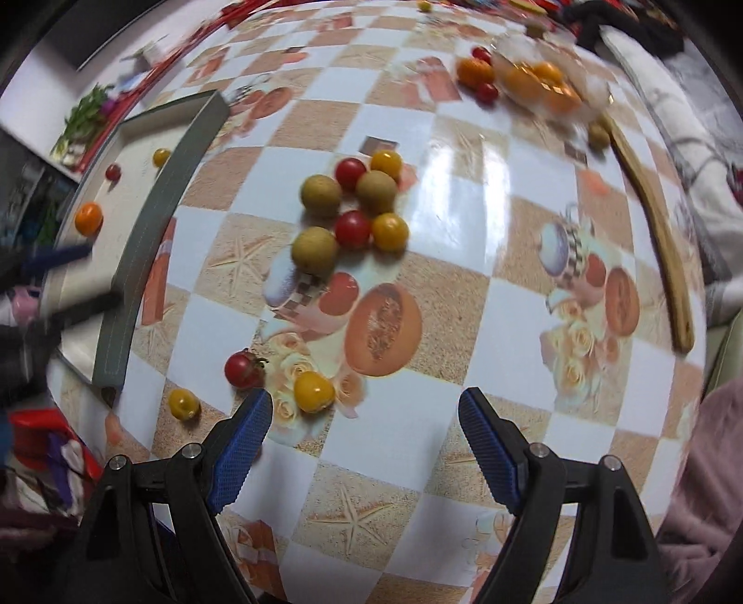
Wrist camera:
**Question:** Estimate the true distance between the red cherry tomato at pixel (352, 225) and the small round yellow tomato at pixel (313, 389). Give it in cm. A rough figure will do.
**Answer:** about 9 centimetres

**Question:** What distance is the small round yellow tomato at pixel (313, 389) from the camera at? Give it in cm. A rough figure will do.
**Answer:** about 14 centimetres

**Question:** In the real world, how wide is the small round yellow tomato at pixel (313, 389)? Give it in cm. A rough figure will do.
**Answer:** about 2 centimetres

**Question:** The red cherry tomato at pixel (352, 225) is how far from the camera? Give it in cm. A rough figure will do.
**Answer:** about 15 centimetres

